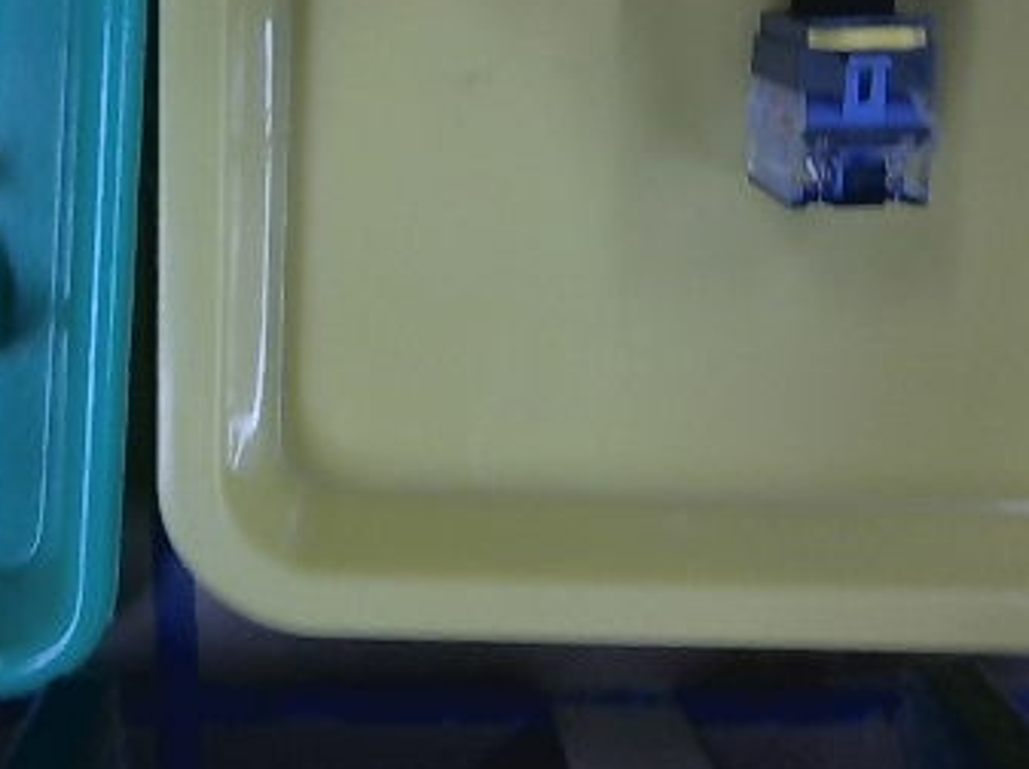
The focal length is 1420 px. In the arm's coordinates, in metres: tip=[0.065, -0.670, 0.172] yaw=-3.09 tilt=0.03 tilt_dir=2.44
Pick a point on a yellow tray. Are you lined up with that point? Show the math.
Yellow tray: pixel (511, 376)
Where the gripper would land: (435, 353)
Error right in the image ≈ 0.018 m
Error up in the image ≈ -0.007 m
Image right, in the arm's axes = (cos(yaw), sin(yaw)) = (cos(-3.09), sin(-3.09)) = (-0.999, -0.052)
Image up, in the arm's axes = (-sin(yaw), cos(yaw)) = (0.052, -0.999)
Move = error right × image right + error up × image up = 0.018 × (-0.999, -0.052) + (-0.007) × (0.052, -0.999) = (-0.018, 0.006) m
New position = tip + move = (0.065, -0.670) + (-0.018, 0.006) = (0.047, -0.664) m
Distance to move = √((-0.018)² + 0.006²) = 0.019 m
Lined up (within 0.02 m)? 0.019 < 0.02, so yes
